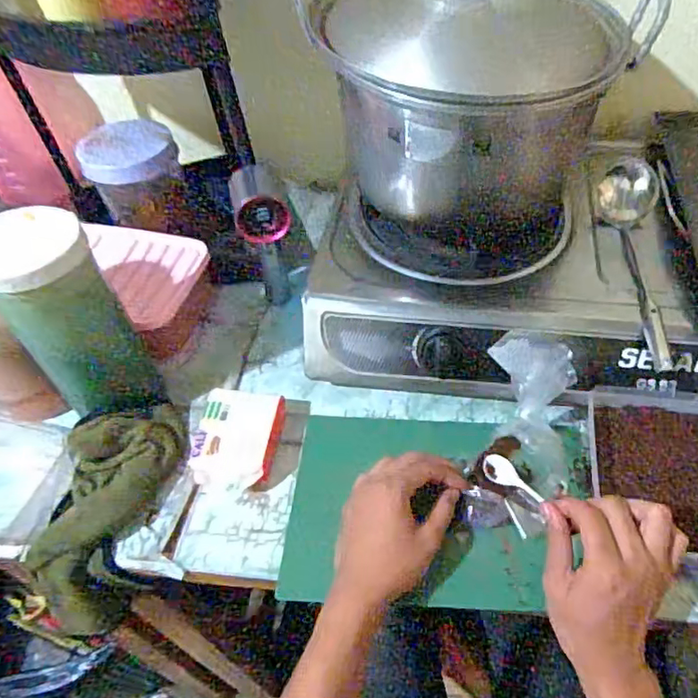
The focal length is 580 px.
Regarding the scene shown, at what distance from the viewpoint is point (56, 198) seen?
3.021ft

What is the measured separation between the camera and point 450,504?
0.493 m

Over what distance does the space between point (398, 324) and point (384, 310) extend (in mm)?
32

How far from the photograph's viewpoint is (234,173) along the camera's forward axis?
643mm

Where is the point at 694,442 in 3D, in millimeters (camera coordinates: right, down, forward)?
(328, 89, 508)

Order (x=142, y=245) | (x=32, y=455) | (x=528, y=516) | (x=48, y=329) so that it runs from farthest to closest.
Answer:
(x=142, y=245), (x=32, y=455), (x=48, y=329), (x=528, y=516)

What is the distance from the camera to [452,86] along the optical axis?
578 millimetres

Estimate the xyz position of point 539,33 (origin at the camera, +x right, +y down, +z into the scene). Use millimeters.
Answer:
(183, -297, 552)

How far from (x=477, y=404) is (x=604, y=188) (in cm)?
27.0

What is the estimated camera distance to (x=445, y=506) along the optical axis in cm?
48.9

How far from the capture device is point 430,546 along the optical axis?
0.471 meters

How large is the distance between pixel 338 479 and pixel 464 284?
251mm

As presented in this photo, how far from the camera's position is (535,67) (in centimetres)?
56.4

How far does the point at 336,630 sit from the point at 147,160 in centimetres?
56.9

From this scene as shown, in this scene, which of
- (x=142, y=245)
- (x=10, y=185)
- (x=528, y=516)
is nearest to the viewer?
(x=528, y=516)

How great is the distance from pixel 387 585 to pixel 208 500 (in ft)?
0.656

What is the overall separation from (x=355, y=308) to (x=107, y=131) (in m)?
0.370

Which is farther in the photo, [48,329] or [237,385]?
[237,385]

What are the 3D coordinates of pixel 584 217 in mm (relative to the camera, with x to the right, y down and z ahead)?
(259, -142, 615)

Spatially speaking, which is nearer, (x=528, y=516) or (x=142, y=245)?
(x=528, y=516)

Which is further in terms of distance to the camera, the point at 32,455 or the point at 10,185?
the point at 10,185

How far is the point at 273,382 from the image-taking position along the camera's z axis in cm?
64.9

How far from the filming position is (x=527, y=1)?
0.541m
